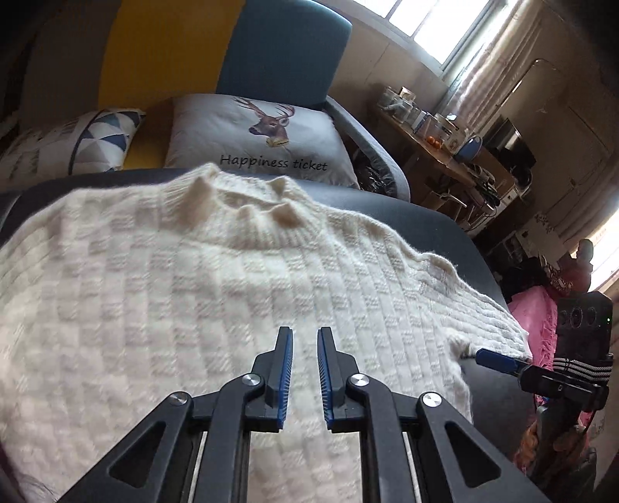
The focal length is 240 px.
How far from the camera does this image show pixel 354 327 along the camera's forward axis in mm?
204

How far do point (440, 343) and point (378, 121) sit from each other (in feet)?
4.00

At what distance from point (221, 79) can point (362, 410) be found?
784mm

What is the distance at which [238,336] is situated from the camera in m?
0.16

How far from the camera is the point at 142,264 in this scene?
0.15 metres

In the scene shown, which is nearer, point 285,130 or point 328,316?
point 328,316

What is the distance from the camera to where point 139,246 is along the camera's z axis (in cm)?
15.6

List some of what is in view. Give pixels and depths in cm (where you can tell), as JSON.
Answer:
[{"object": "cluttered wooden table", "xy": [451, 165], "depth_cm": 89.9}, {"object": "triangle-pattern pillow", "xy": [77, 143]}, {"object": "cream knit sweater", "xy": [186, 294], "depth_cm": 15.7}, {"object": "deer-print pillow", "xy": [263, 139], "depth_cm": 50.9}]

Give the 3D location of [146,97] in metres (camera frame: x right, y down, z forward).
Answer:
(-0.454, -0.494, 0.431)

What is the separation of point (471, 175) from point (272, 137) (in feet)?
4.30

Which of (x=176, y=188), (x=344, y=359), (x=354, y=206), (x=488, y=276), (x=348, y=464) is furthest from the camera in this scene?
(x=488, y=276)

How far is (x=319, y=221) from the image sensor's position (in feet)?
0.83

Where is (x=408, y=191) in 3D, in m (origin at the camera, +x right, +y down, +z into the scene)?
(0.262, -0.198, 0.540)

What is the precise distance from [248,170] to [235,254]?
39.9 cm

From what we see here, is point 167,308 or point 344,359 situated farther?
point 167,308

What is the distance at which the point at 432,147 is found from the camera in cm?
94.1

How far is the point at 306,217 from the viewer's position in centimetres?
24.3

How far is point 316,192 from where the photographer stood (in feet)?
1.03
